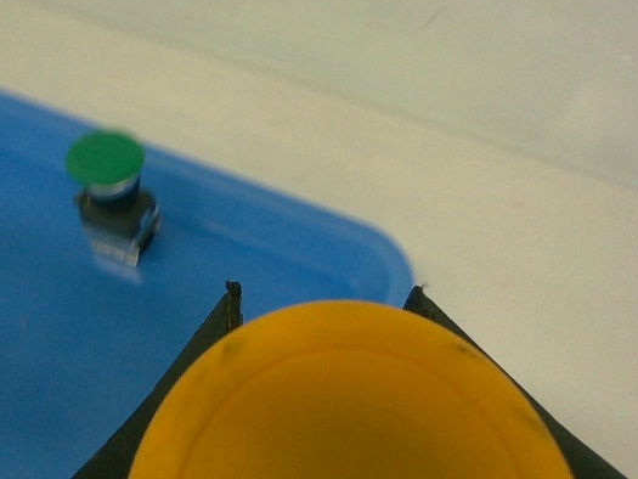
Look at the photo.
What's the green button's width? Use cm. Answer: 3.7 centimetres
